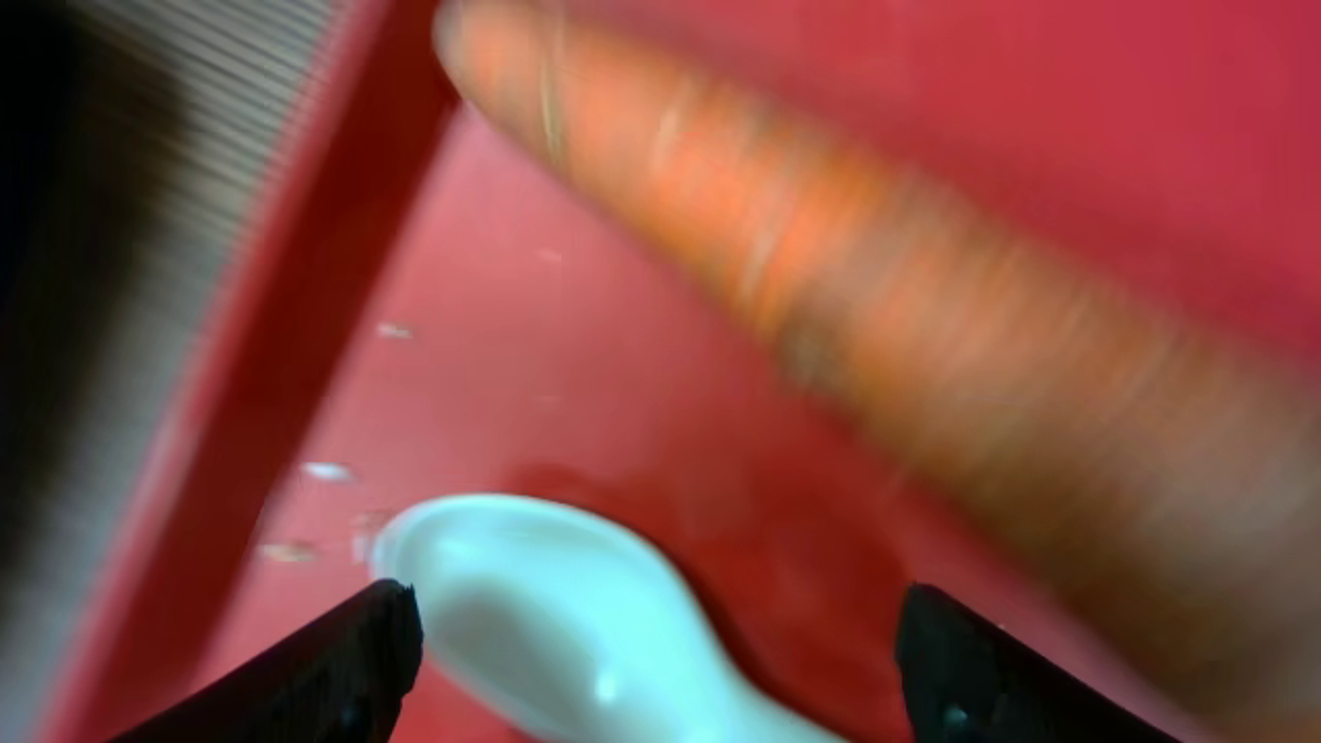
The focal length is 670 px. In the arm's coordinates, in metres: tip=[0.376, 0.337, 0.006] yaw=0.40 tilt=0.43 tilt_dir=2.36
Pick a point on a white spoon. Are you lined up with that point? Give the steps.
White spoon: pixel (566, 628)
Going straight down, the gripper lands at: (662, 594)
Error right in the image ≈ -0.015 m
Error up in the image ≈ -0.008 m
Image right, in the arm's axes = (cos(yaw), sin(yaw)) = (cos(0.40), sin(0.40)) = (0.921, 0.389)
Image up, in the arm's axes = (-sin(yaw), cos(yaw)) = (-0.389, 0.921)
Move = error right × image right + error up × image up = -0.015 × (0.921, 0.389) + (-0.008) × (-0.389, 0.921) = (-0.011, -0.013) m
Goal = tip + move = (0.376, 0.337) + (-0.011, -0.013) = (0.365, 0.324) m
Distance to move = √((-0.011)² + (-0.013)²) = 0.017 m
Lined up (within 0.02 m)? 0.017 < 0.02, so yes
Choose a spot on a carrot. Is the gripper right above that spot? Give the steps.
Carrot: pixel (1117, 440)
Going straight down, the gripper lands at: (662, 594)
Error right in the image ≈ 0.061 m
Error up in the image ≈ 0.026 m
Image right, in the arm's axes = (cos(yaw), sin(yaw)) = (cos(0.40), sin(0.40)) = (0.921, 0.389)
Image up, in the arm's axes = (-sin(yaw), cos(yaw)) = (-0.389, 0.921)
Move = error right × image right + error up × image up = 0.061 × (0.921, 0.389) + 0.026 × (-0.389, 0.921) = (0.046, 0.048) m
Goal = tip + move = (0.376, 0.337) + (0.046, 0.048) = (0.422, 0.385) m
Distance to move = √(0.046² + 0.048²) = 0.066 m
Lined up (within 0.02 m)? 0.066 ≥ 0.02, so no
